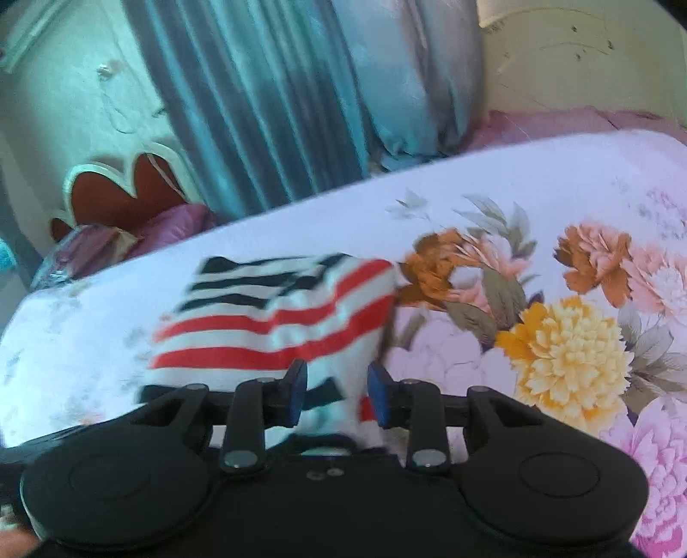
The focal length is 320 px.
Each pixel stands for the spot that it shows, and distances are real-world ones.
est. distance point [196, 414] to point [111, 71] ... 1965mm
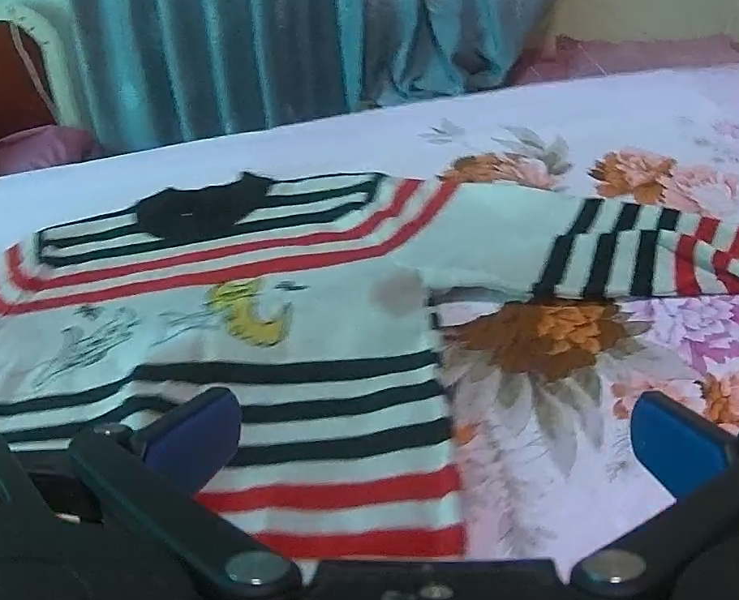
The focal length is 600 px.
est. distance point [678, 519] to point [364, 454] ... 295mm
